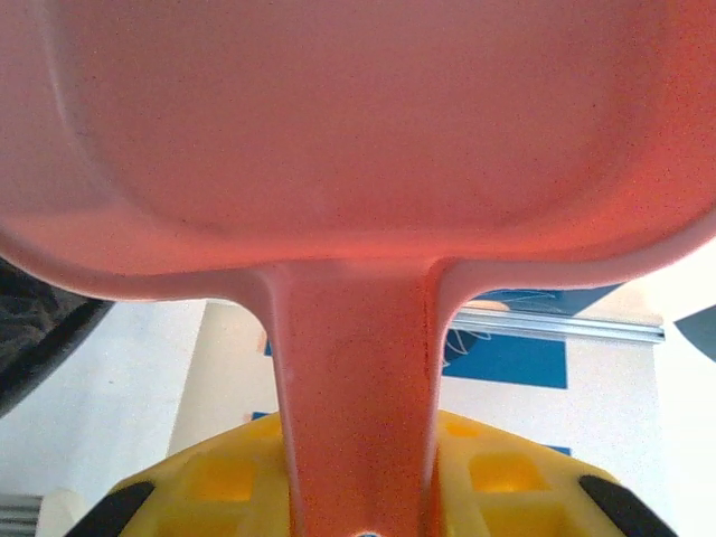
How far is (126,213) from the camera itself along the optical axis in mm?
88

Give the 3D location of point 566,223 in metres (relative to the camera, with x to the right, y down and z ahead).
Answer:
(0.040, -0.009, 0.085)

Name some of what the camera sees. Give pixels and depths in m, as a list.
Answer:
- pink dustpan [358,134]: 0.088 m

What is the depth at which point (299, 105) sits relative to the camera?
8.7cm

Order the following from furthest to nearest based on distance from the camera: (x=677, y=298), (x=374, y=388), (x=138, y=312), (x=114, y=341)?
(x=677, y=298) > (x=138, y=312) > (x=114, y=341) > (x=374, y=388)

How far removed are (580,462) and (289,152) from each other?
0.076 meters

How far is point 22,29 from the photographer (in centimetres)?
8.3

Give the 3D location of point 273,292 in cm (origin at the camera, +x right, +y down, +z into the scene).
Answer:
(-1.2, 0.3, 6.2)

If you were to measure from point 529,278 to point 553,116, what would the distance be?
0.140ft

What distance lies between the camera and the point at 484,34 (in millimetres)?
85

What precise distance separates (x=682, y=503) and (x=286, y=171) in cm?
108.0

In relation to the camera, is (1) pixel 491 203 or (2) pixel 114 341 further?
(2) pixel 114 341

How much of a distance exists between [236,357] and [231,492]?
85.6 cm

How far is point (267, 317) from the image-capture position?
0.206 feet

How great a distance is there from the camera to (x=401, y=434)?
0.224 ft

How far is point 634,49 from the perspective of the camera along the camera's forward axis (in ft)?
0.275

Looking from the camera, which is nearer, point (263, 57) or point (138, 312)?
point (263, 57)

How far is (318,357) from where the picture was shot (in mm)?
66
